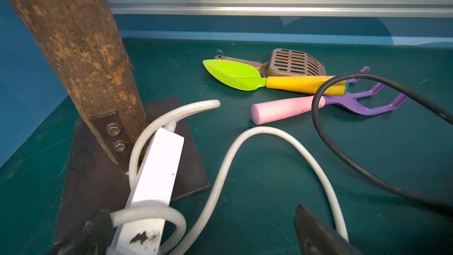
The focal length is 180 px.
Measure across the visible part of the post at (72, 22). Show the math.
Physical size ~ 4.5 cm
Edges: (38, 45), (106, 1)
Apparent size = sqrt((106 - 38)**2 + (45 - 1)**2) = 81 px
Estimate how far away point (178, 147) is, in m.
0.14
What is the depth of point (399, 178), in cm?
18.1
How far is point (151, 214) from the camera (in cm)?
10.6
